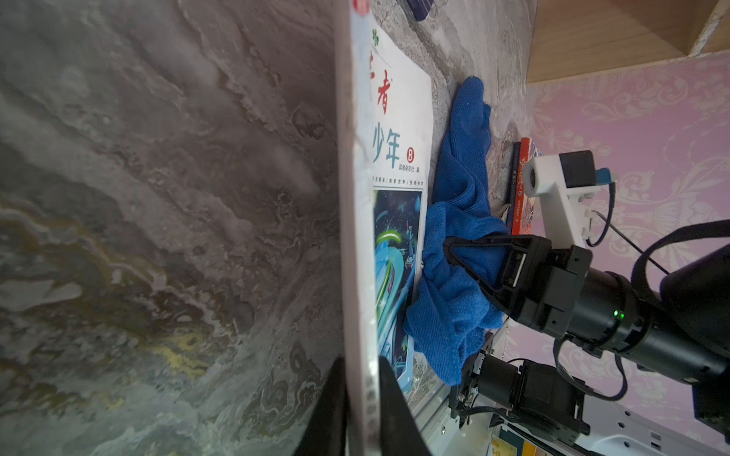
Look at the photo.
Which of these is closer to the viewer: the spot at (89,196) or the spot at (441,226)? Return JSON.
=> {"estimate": "spot at (89,196)"}
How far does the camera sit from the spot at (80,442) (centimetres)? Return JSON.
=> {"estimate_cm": 8.5}
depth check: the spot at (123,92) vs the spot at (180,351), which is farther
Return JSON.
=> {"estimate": "spot at (180,351)"}
